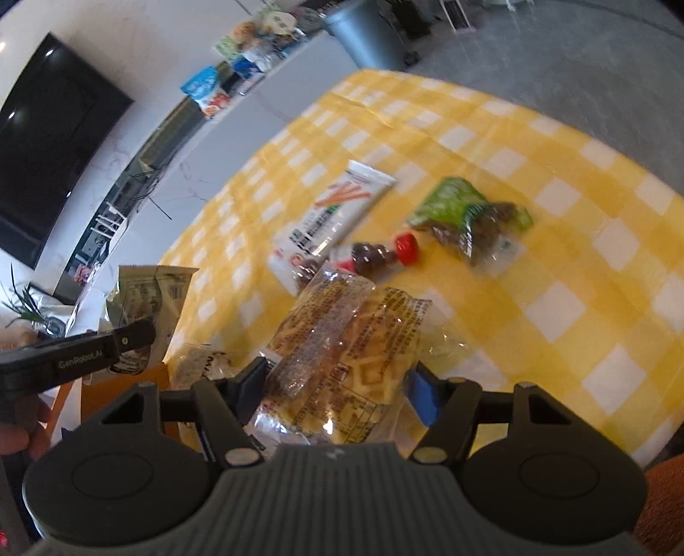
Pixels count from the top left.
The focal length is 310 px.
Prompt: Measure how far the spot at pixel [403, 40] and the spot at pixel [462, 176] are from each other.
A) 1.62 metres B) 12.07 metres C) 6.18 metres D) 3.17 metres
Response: A)

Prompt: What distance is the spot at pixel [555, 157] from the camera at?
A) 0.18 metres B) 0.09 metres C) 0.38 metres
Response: A)

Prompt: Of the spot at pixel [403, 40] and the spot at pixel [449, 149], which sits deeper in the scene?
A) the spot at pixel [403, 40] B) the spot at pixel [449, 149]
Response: A)

